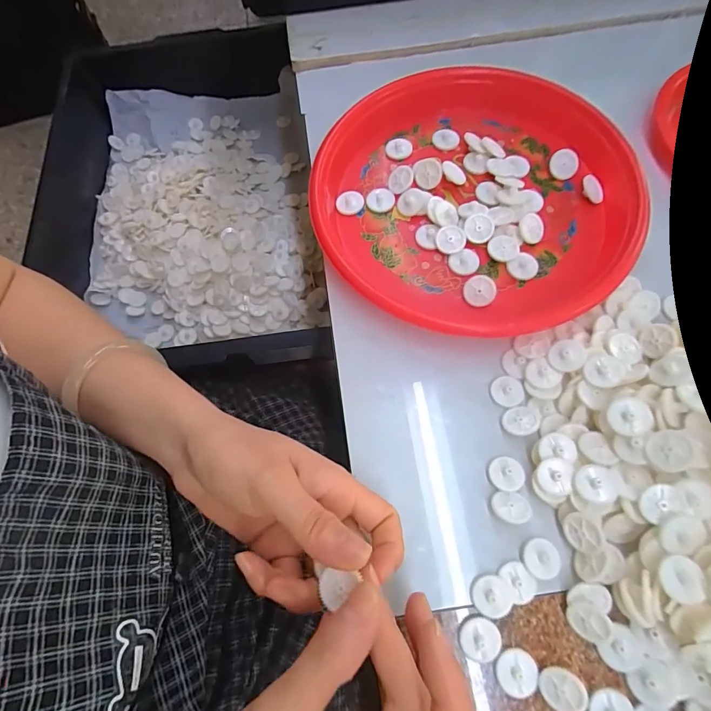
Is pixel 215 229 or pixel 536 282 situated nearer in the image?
pixel 536 282

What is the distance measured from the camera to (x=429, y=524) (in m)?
0.25

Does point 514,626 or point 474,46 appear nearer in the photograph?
point 514,626

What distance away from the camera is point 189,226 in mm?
535

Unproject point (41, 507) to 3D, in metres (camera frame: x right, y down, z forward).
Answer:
(-0.140, 0.068, 0.184)

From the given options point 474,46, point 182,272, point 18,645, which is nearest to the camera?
point 18,645

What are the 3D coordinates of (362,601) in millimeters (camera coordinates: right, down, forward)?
(3, 101, 170)

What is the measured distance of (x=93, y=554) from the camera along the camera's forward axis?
20.3 centimetres

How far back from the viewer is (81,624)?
18.5 cm

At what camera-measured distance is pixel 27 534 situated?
17.7cm

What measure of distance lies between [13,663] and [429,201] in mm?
337

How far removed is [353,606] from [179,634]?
160mm

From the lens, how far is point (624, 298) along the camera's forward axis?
0.28 metres

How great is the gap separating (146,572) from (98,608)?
2.9 centimetres

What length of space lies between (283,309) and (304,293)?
0.132 feet

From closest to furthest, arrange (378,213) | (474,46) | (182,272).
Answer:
1. (378,213)
2. (474,46)
3. (182,272)

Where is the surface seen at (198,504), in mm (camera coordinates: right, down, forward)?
(-88, 83, 231)

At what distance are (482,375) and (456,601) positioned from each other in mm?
136

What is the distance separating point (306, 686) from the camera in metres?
0.16

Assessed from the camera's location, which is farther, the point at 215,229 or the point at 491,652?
the point at 215,229

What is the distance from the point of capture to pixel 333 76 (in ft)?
1.29

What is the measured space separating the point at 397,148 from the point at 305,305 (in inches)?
8.51

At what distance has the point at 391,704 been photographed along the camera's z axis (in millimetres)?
164
